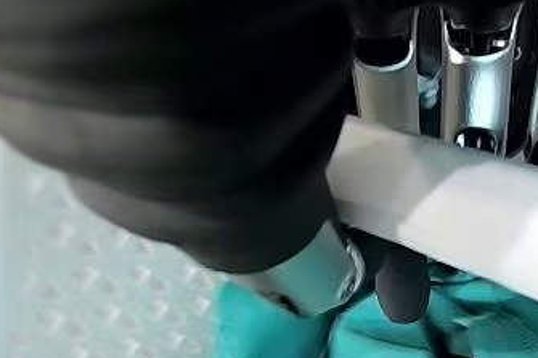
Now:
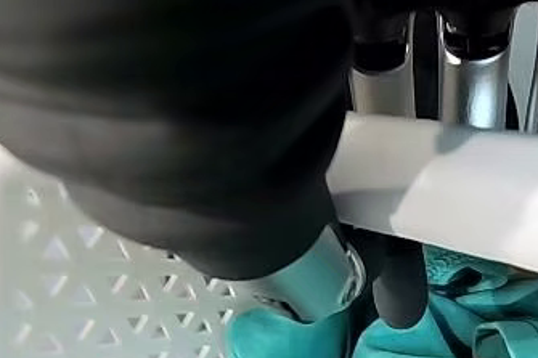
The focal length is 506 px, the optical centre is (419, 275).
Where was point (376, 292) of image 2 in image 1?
on the gripper
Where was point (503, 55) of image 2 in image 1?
on the gripper
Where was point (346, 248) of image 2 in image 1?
on the gripper
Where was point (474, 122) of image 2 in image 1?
on the gripper
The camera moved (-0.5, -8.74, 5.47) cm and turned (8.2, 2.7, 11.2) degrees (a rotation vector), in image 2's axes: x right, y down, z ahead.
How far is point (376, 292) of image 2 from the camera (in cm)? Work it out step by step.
In image 1: it moves with the camera, so can't triangulate
Depth ≈ 11.9 cm
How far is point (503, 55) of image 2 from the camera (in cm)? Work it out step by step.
In image 1: it moves with the camera, so can't triangulate
Depth ≈ 10.9 cm
